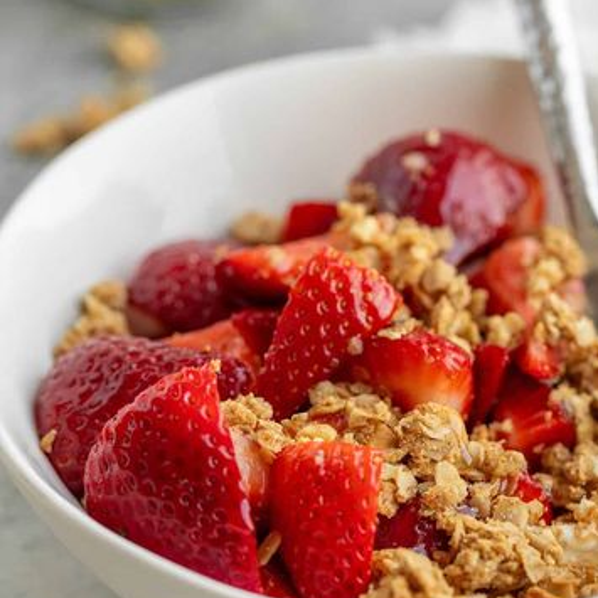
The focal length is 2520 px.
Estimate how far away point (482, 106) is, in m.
0.518
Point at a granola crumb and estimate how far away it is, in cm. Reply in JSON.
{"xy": [76, 122], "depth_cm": 59.7}
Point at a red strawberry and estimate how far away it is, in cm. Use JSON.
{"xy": [176, 480], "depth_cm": 40.2}
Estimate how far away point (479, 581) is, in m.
0.405
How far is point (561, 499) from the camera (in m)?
0.434
